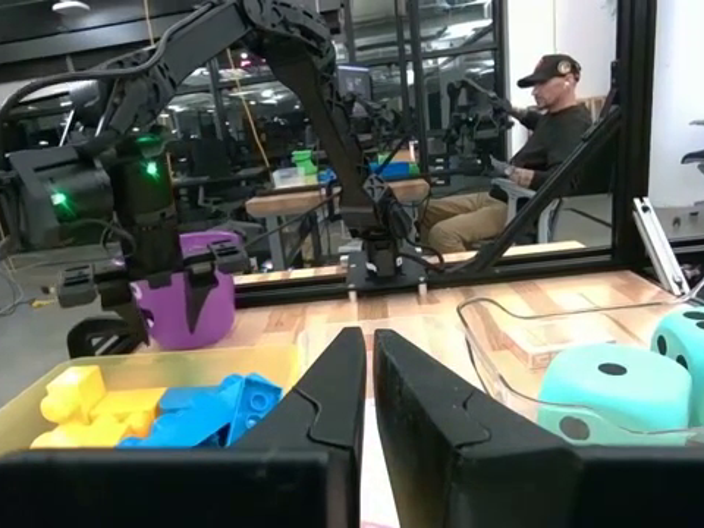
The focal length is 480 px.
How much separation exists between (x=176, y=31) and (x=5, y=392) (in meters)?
2.78

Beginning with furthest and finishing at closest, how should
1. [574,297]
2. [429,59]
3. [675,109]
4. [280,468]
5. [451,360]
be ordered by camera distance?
[429,59] → [675,109] → [574,297] → [451,360] → [280,468]

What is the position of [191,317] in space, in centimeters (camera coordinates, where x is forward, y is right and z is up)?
(50.3, -17.3, -5.8)

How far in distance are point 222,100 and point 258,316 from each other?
4272 mm

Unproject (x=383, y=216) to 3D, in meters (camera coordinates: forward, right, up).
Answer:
(0.706, 0.045, 0.070)

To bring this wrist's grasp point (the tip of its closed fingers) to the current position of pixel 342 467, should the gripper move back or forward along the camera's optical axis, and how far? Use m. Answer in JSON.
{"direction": "back", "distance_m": 0.069}

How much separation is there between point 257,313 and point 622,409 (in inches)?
21.65

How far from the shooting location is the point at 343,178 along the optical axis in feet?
2.23

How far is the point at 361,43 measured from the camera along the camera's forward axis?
4.12 meters

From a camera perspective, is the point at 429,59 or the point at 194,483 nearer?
the point at 194,483

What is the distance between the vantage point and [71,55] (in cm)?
450.3

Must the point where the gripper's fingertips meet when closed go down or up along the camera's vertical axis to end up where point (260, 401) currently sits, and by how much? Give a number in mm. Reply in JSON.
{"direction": "down", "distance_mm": 86}

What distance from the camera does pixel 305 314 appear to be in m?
0.71

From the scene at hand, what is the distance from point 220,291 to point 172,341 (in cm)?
9.3

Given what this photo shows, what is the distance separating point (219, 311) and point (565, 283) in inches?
19.83

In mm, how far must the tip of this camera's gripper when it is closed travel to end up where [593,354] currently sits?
291

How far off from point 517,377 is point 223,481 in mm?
483

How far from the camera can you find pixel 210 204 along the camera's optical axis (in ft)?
15.04

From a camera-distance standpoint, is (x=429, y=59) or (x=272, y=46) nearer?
(x=272, y=46)

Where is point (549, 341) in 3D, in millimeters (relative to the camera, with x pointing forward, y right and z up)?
(517, 210, -82)

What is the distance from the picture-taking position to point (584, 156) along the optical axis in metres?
0.71

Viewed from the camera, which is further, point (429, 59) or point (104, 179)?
point (429, 59)

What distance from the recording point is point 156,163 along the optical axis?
419 millimetres

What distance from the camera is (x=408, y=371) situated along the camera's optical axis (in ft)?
0.27

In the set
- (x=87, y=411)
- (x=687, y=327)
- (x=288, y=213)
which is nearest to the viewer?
(x=687, y=327)

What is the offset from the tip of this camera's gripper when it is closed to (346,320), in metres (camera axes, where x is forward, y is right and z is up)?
(0.559, -0.012, -0.059)

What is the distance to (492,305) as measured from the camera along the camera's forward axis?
0.63 m
